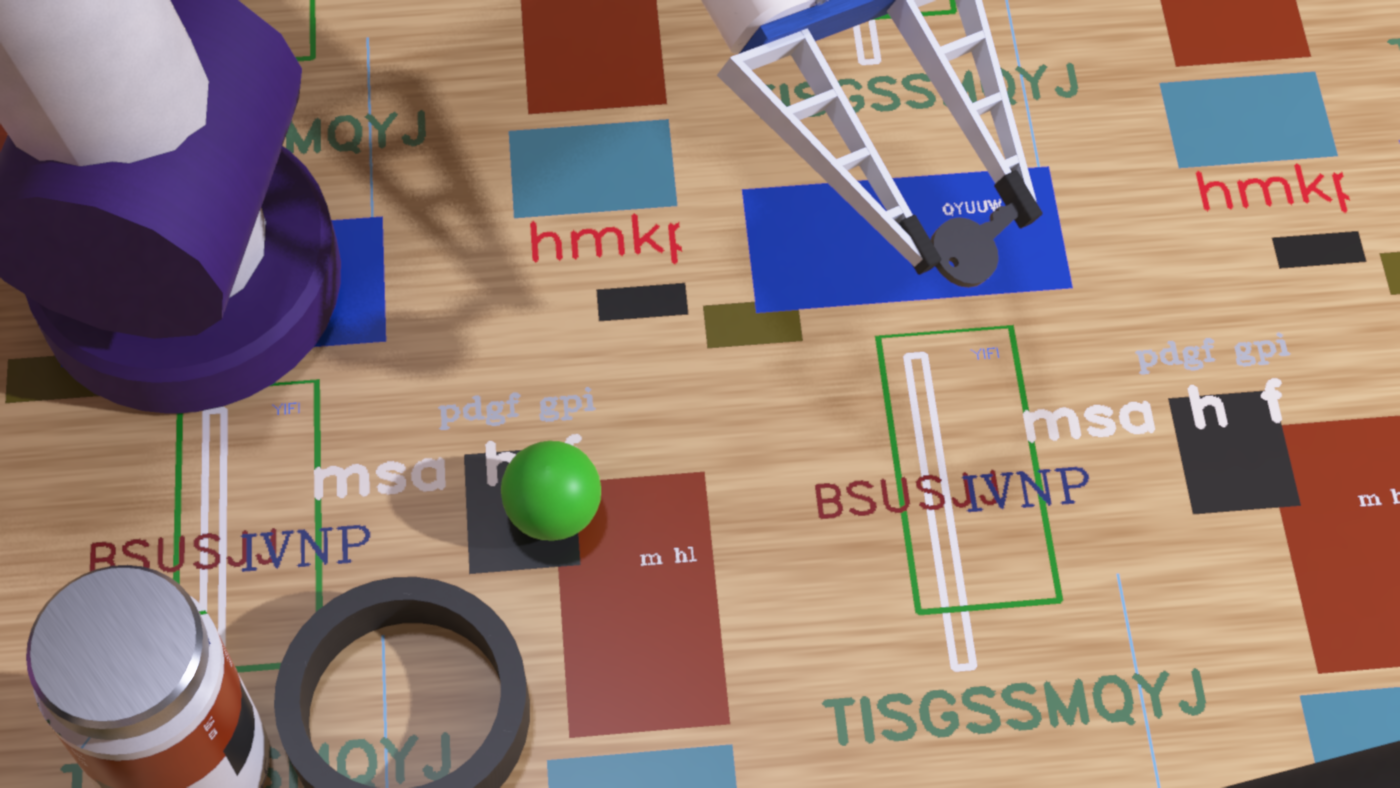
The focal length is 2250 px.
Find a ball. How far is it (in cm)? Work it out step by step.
Pixel: (551, 490)
Edges: (501, 491), (600, 491)
Span in the image = 600 − 501 = 99 px
Real span ≈ 3.9 cm
Depth = focal length × real span / span in the image = 2250 × 3.9 / 99 = 88.6 cm
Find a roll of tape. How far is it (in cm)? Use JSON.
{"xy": [391, 610], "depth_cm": 87.6}
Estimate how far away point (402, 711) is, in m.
0.872
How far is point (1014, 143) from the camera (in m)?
0.828
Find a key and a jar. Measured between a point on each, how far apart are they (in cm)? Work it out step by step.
Key: at (970, 247), depth ≈ 80.7 cm
Jar: at (143, 685), depth ≈ 74.3 cm
Offset across the image ≈ 31.8 cm
Depth offset = 80.7 − 74.3 = 6.4 cm
Total distance = √(offset across the image² + depth offset²) = √(31.8² + 6.4²) = 32.4 cm
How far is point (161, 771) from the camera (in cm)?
77.3
